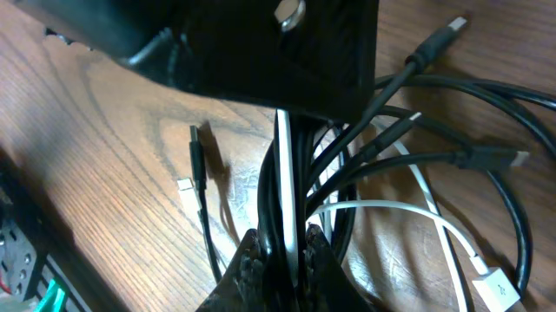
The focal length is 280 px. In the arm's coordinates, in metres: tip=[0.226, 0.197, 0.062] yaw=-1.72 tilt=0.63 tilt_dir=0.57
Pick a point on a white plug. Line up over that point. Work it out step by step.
White plug: at (493, 285)
Going straight down, the gripper lands at: (331, 219)
Error right in the picture ≈ 0.073 m
Error up in the picture ≈ -0.019 m
Picture right, in the arm's axes = (cos(yaw), sin(yaw)) = (cos(-1.72), sin(-1.72)) = (-0.149, -0.989)
Picture up, in the arm's axes = (-sin(yaw), cos(yaw)) = (0.989, -0.149)
Move = error right × picture right + error up × picture up = 0.073 × (-0.149, -0.989) + (-0.019) × (0.989, -0.149) = (-0.030, -0.069) m
New position = tip + move = (0.226, 0.197) + (-0.030, -0.069) = (0.196, 0.128) m
Length of the move = √((-0.030)² + (-0.069)²) = 0.075 m
Lined up already (within 0.02 m)? 0.075 ≥ 0.02, so no
